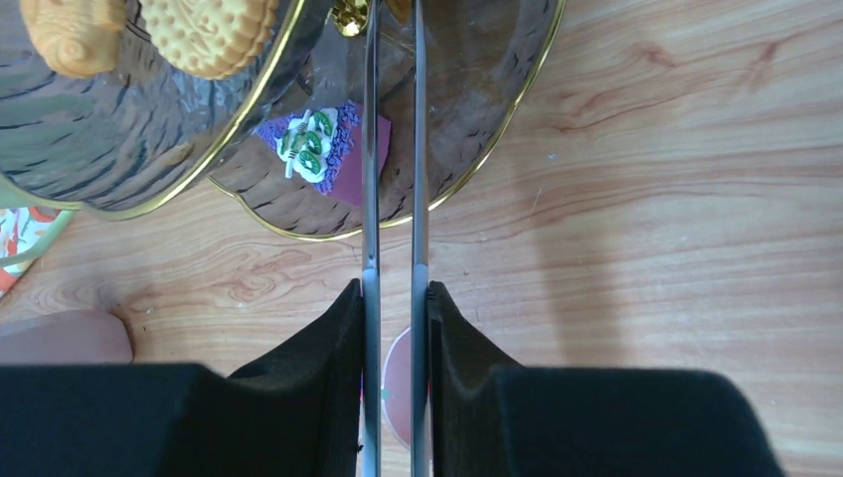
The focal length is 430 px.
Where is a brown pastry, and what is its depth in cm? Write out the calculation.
Pixel: (75, 27)
Edges: (31, 39), (119, 39)
Apparent span = 119 - 31 = 88 px
Actual span ≈ 2.8 cm
Distance = focal length · actual span / apparent span = 430 · 2.8 / 88 = 13.7 cm
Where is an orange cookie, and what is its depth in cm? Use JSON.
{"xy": [209, 34], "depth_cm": 11.9}
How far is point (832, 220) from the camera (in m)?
0.161
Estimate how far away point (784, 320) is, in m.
0.171
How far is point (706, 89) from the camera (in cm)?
17.3
